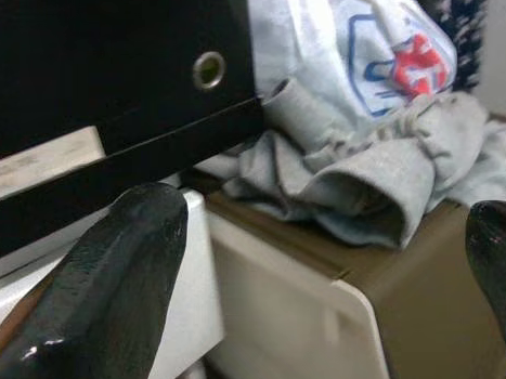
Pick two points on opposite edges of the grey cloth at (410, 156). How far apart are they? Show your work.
Real size ≈ 10.5 cm
Opposite edges: (403, 246), (415, 100)
Size in pixels = √((415 − 403)² + (246 − 100)²) = 146 px
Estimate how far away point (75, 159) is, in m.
0.242
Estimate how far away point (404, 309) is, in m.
0.286
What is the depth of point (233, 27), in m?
0.301
